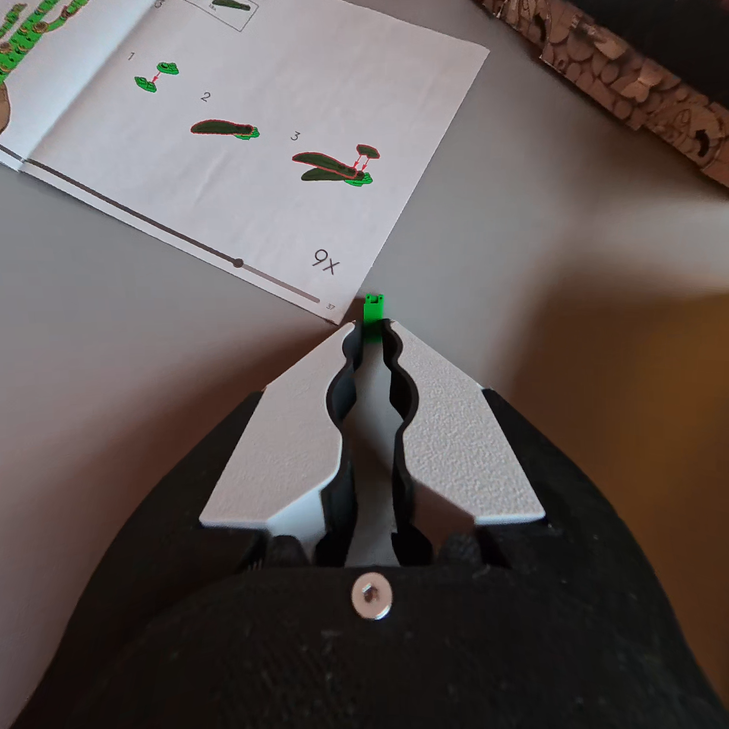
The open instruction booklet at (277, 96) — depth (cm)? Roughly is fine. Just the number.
19
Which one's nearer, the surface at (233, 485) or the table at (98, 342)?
surface at (233, 485)
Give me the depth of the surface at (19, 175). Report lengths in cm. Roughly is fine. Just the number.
19
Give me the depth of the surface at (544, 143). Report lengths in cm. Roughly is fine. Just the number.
17
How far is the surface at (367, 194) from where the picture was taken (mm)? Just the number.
171
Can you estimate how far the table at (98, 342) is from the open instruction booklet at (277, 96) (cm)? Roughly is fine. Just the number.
16
